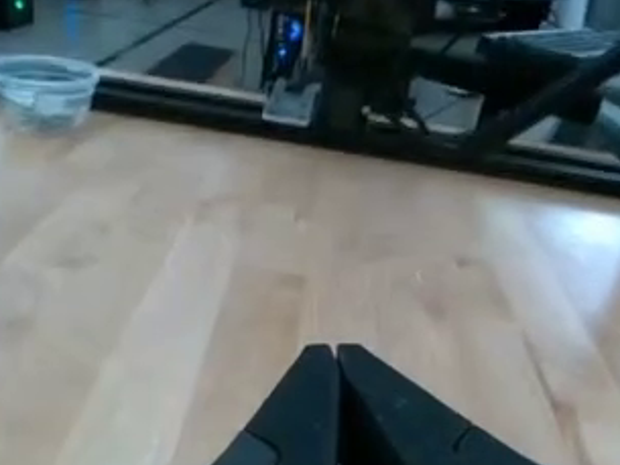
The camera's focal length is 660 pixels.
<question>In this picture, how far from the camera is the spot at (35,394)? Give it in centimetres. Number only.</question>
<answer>30.0</answer>
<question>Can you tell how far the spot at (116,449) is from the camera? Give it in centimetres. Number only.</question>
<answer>27.8</answer>
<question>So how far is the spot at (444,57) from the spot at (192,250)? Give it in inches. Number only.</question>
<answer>28.3</answer>
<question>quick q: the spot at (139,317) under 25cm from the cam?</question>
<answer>No</answer>
